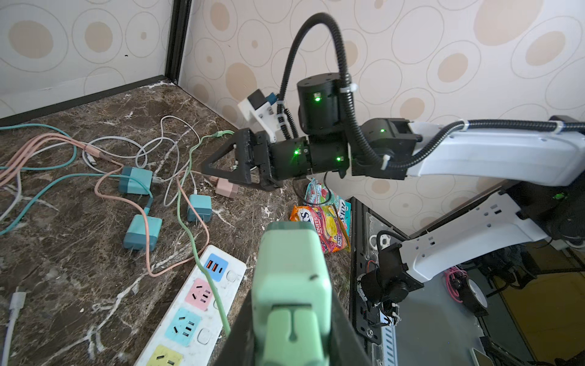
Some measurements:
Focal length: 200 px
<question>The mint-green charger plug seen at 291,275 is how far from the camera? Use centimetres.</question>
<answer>6.3 centimetres</answer>
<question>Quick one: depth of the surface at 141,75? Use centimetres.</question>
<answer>57.5 centimetres</answer>
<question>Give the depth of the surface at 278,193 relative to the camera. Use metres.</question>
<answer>0.563 metres</answer>
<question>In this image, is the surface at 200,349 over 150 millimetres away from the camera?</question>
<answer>Yes</answer>
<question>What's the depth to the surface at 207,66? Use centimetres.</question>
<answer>63.6 centimetres</answer>
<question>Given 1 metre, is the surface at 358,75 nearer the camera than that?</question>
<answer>Yes</answer>
